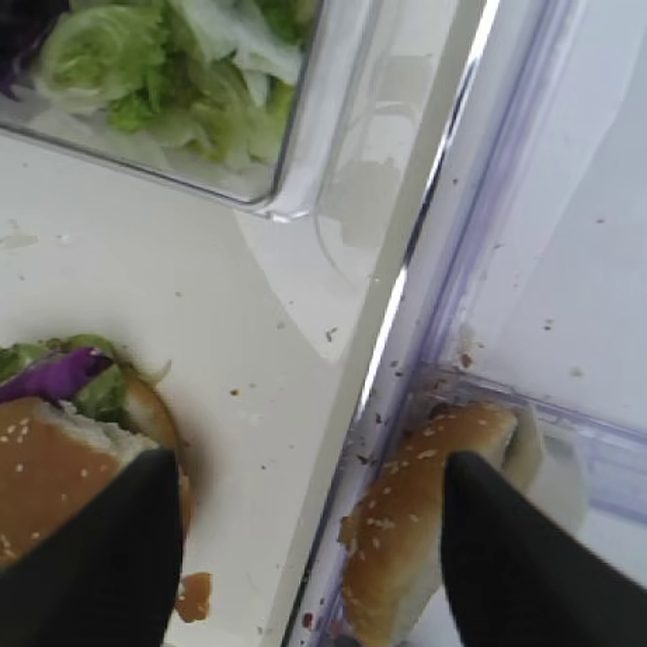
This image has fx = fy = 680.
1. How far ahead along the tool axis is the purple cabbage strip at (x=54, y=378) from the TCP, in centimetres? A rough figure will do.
12 cm
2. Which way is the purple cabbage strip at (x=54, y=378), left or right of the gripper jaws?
Left
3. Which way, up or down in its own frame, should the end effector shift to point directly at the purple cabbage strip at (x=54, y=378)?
Down
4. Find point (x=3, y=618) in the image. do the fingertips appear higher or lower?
Higher
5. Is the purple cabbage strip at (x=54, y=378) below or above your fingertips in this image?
Above
